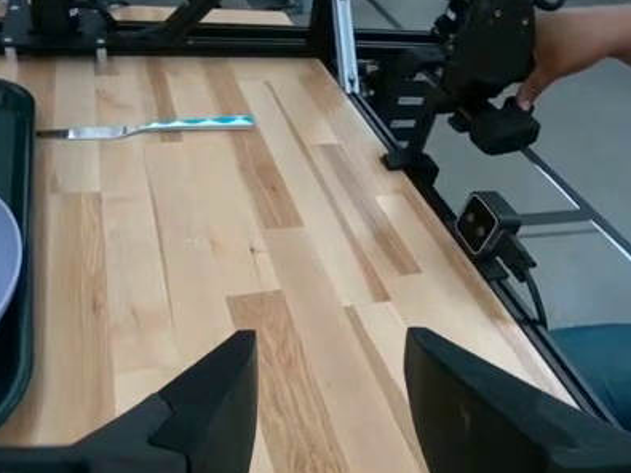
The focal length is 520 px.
Which of pixel (424, 21) and pixel (170, 408) is at the greater distance from the camera?
pixel (424, 21)
Which of pixel (515, 162) and pixel (240, 139) is at the greater distance from the camera?
pixel (515, 162)
Which of pixel (465, 446) and pixel (64, 93) is at the greater distance from the camera?
pixel (64, 93)
Judge whether pixel (170, 246) lies more than 0.3 m away from the camera. (Y/N)
Y.
